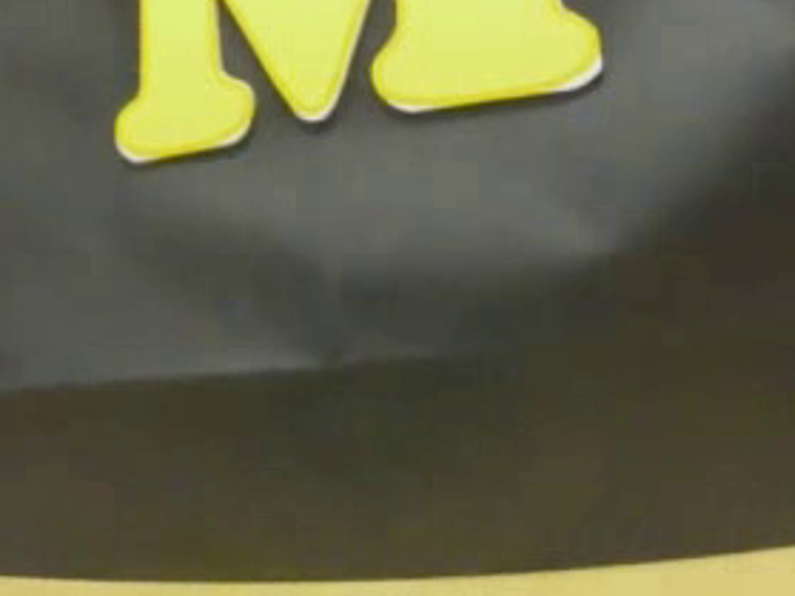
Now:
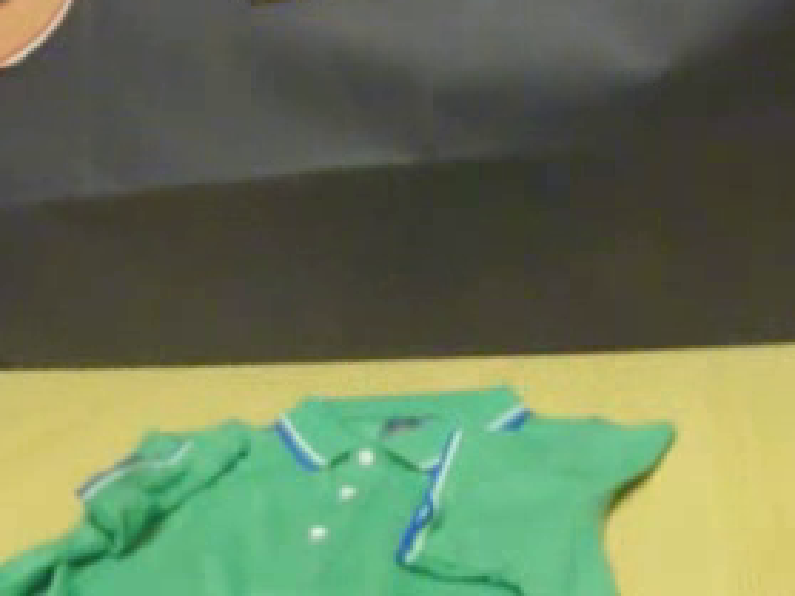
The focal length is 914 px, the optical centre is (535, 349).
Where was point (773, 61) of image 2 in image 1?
[733, 231]
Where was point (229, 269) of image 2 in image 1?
[112, 476]
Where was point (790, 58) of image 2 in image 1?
[753, 226]
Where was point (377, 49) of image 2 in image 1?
[272, 229]
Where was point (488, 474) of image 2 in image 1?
out of view
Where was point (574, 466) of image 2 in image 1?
out of view
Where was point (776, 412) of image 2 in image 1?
out of view
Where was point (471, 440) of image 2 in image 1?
out of view
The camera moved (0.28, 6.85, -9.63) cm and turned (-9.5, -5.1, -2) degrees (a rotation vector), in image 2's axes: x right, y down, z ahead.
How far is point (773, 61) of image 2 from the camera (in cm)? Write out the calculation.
In image 1: (733, 231)
Lens distortion: too large to triangulate
Depth by eye ≈ 61.6 cm
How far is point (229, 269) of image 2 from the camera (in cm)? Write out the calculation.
In image 1: (112, 476)
Lens distortion: too large to triangulate
Depth by eye ≈ 76.0 cm
